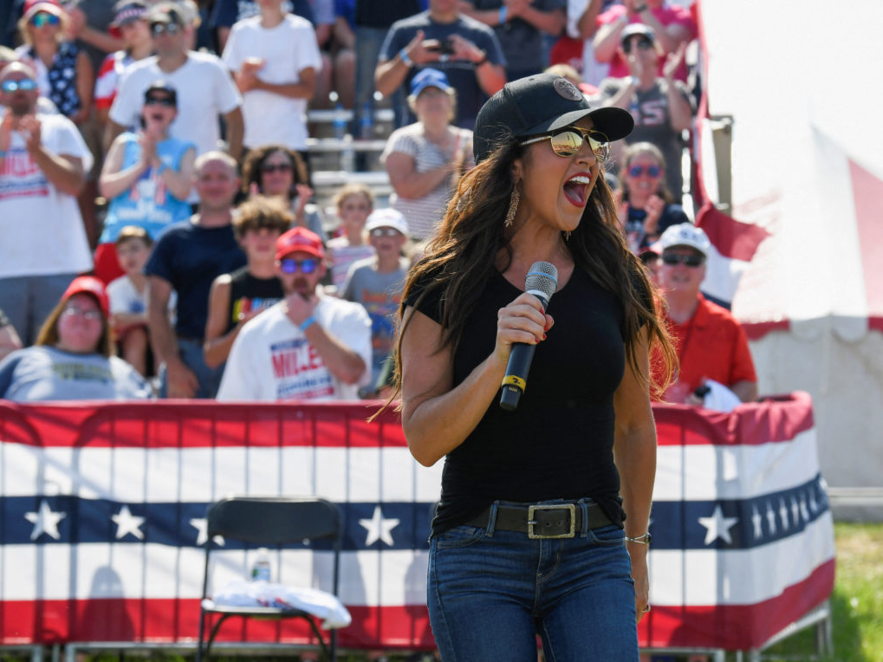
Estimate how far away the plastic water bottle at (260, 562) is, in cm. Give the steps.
Endpoints: (261, 548), (260, 581)
Real span ≈ 14.8 cm
Apparent span = √((261 - 260)² + (581 - 548)²) = 33 px
Focal length ≈ 2740 px
Distance = focal length · real span / apparent span = 2740 · 14.8 / 33 = 1228.8 cm
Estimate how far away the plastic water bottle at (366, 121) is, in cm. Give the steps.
Endpoints: (366, 101), (366, 138)
Real span ≈ 32.2 cm
Apparent span = 138 - 101 = 37 px
Distance = focal length · real span / apparent span = 2740 · 32.2 / 37 = 2384.5 cm
